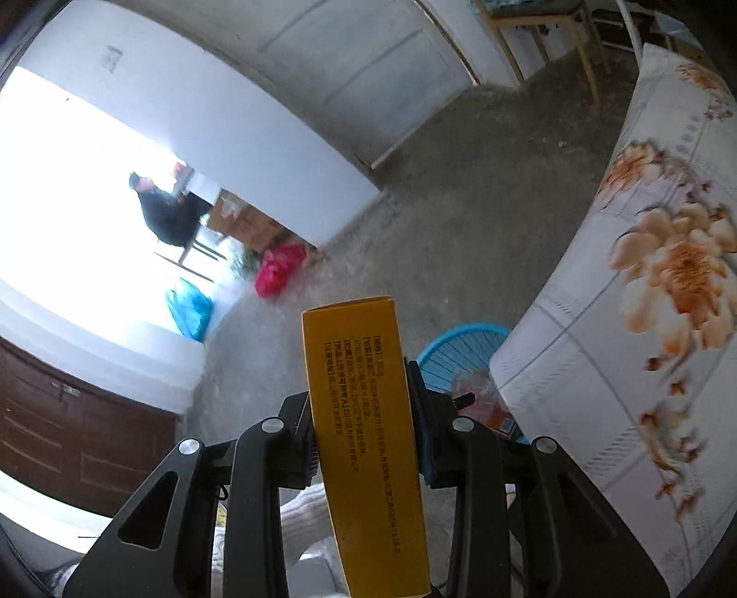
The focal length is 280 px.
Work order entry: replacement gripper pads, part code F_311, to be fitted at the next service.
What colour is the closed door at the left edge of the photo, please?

Dark brown.

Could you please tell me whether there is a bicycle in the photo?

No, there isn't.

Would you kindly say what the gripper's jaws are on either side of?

A tall box.

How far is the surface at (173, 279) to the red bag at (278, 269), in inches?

48.2

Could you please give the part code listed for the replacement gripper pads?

F_311

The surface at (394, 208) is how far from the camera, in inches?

39.4

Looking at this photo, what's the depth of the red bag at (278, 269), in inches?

50.8

